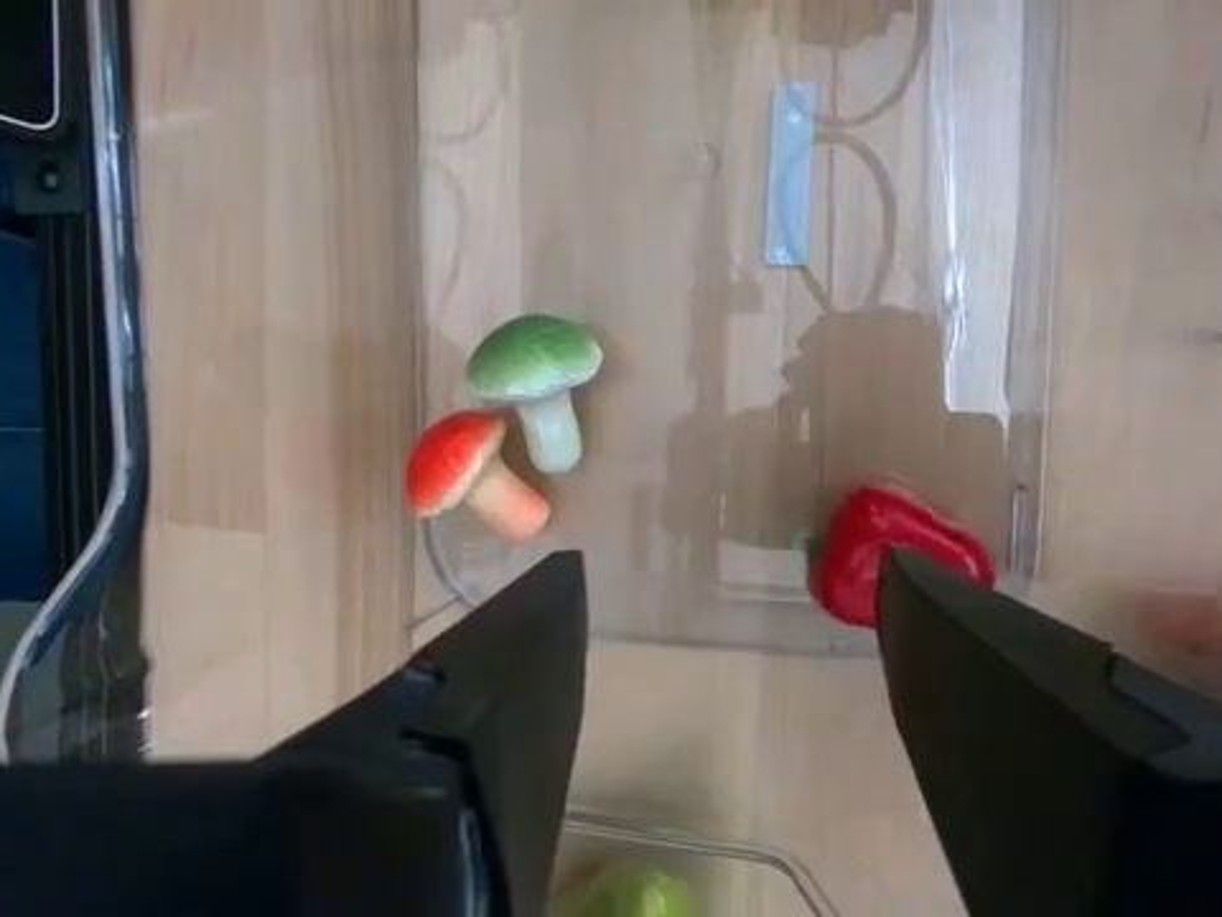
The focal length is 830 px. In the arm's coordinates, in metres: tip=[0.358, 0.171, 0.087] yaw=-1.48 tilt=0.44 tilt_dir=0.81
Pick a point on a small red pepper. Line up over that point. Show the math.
Small red pepper: at (882, 520)
Going straight down, the gripper lands at: (798, 530)
Error right in the picture ≈ 0.020 m
Error up in the picture ≈ 0.005 m
Picture right, in the arm's axes = (cos(yaw), sin(yaw)) = (cos(-1.48), sin(-1.48)) = (0.091, -0.996)
Picture up, in the arm's axes = (-sin(yaw), cos(yaw)) = (0.996, 0.091)
Move = error right · picture right + error up · picture up = 0.020 · (0.091, -0.996) + 0.005 · (0.996, 0.091) = (0.007, -0.019) m
New position = tip + move = (0.358, 0.171) + (0.007, -0.019) = (0.365, 0.152) m
Distance to move = √(0.007² + (-0.019)²) = 0.02025 m
Lined up before the move (within 0.02 m)? 0.02025 ≥ 0.02, so no
